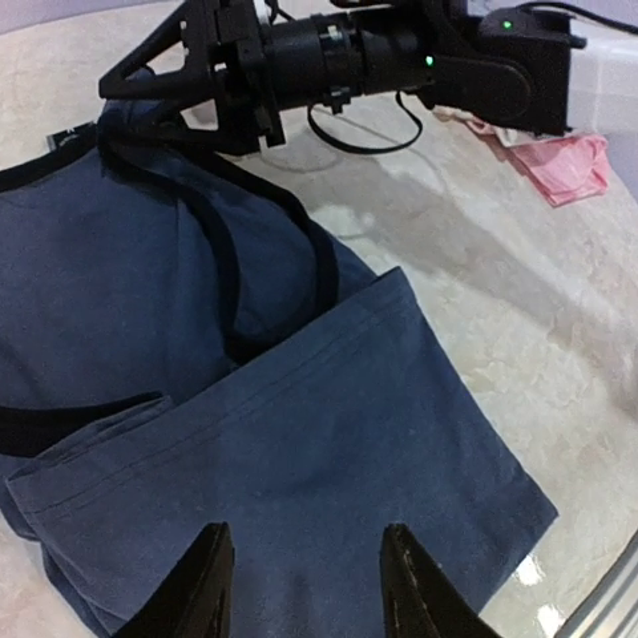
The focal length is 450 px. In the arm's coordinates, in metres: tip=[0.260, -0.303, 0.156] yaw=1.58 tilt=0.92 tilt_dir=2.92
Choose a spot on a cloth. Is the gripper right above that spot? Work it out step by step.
Cloth: at (165, 358)
Where the gripper would land: (226, 528)
Offset right in the image ≈ -0.041 m
Offset up in the image ≈ 0.092 m
Image right, in the arm's axes = (cos(yaw), sin(yaw)) = (cos(1.58), sin(1.58)) = (-0.009, 1.000)
Image up, in the arm's axes = (-sin(yaw), cos(yaw)) = (-1.000, -0.009)
Move = offset right · image right + offset up · image up = -0.041 · (-0.009, 1.000) + 0.092 · (-1.000, -0.009) = (-0.092, -0.042) m
New position = tip + move = (0.260, -0.303) + (-0.092, -0.042) = (0.168, -0.345) m
Distance to move = √((-0.092)² + (-0.042)²) = 0.101 m
Lined up (within 0.02 m)? 0.101 ≥ 0.02, so no
